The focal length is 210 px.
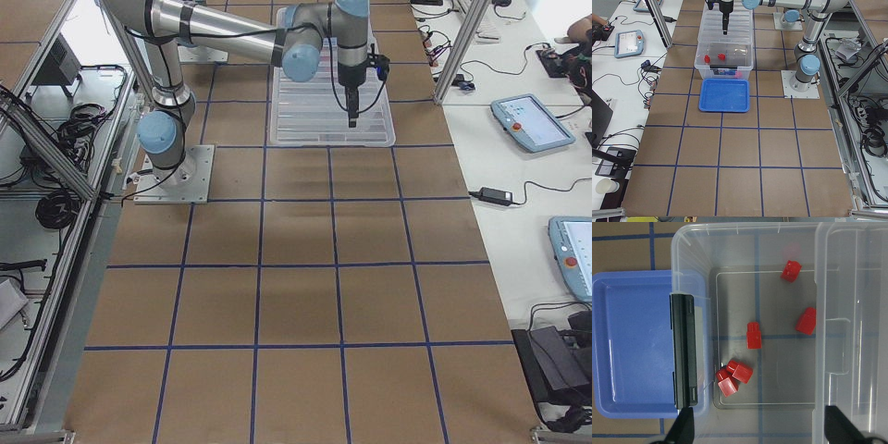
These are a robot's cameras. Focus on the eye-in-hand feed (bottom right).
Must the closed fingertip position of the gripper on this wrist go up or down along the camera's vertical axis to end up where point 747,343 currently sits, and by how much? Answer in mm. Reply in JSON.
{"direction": "up", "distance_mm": 37}

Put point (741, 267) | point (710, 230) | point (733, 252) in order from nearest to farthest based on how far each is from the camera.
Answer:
point (710, 230) → point (733, 252) → point (741, 267)

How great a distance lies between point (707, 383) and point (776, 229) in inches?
12.84

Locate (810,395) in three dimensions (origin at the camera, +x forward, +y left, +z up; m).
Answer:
(0.498, -0.162, -0.143)

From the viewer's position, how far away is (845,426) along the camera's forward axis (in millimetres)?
117

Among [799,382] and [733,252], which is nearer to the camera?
[733,252]

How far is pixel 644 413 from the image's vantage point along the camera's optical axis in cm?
49.4

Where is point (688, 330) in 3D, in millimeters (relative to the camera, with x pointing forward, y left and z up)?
(333, 82, 5)

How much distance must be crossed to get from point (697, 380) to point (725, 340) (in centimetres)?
16.3

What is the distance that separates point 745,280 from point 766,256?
0.242 ft

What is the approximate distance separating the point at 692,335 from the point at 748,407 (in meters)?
0.259

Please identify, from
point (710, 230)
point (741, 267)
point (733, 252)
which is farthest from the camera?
point (741, 267)

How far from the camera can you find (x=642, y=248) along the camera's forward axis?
0.486 m

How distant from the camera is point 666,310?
494 millimetres

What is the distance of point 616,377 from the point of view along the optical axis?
1.675ft

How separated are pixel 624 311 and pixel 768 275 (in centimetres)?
34.2

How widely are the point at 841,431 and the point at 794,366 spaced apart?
38.2 centimetres

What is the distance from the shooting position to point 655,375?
50.7 cm

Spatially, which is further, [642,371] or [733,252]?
[642,371]

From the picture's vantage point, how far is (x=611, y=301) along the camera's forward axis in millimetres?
496

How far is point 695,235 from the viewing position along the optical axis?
32.9cm

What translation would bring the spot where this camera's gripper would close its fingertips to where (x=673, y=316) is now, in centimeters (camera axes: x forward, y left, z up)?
(16.3, 11.4, 8.4)

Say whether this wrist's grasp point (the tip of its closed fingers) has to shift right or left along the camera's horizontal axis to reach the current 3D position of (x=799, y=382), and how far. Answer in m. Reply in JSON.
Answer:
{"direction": "right", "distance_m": 0.122}

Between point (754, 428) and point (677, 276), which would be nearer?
point (677, 276)

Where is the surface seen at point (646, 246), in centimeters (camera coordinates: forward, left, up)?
(48.5, 21.5, 19.8)

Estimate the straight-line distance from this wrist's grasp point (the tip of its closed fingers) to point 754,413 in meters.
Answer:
0.370

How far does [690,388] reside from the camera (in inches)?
13.35
